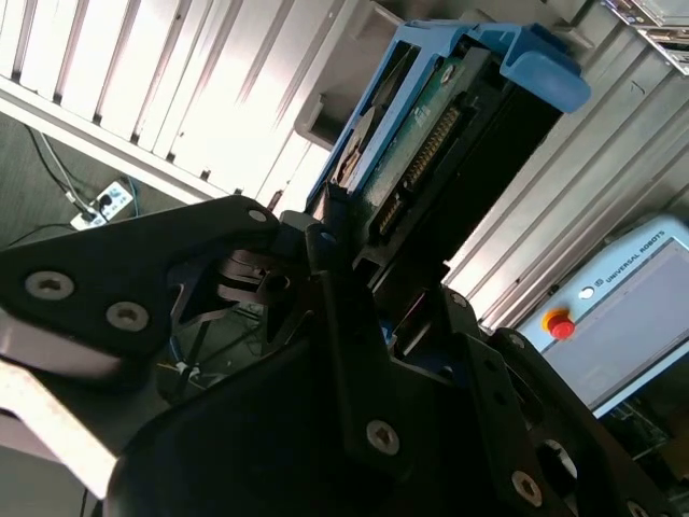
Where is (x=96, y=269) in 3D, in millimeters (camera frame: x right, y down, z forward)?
(-43, 2, 73)

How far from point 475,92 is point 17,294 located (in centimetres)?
10.2

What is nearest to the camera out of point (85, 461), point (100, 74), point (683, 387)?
point (85, 461)

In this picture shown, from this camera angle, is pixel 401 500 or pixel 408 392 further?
pixel 408 392

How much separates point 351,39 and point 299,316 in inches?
14.98

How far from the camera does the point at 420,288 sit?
0.13m

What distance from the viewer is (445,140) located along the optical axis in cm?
10.9

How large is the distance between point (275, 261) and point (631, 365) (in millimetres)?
645

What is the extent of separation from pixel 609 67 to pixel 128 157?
509 millimetres

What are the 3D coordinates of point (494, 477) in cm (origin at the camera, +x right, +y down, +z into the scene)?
(2.4, 3.5, 6.7)

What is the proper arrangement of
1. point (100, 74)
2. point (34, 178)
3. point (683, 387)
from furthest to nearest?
point (683, 387) → point (34, 178) → point (100, 74)

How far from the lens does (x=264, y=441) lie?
0.06m

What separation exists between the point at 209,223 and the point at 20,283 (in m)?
0.04

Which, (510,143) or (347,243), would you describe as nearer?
(510,143)

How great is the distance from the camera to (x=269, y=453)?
62 mm

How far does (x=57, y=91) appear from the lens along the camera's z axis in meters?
0.43

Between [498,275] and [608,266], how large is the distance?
12.3 centimetres

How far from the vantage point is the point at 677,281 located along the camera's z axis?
51.2cm

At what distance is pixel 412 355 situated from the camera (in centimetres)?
12.1

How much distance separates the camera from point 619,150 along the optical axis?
466 millimetres

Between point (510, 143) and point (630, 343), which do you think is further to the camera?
point (630, 343)

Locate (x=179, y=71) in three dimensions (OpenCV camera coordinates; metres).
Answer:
(-0.162, -0.183, 0.421)

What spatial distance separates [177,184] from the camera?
0.48m
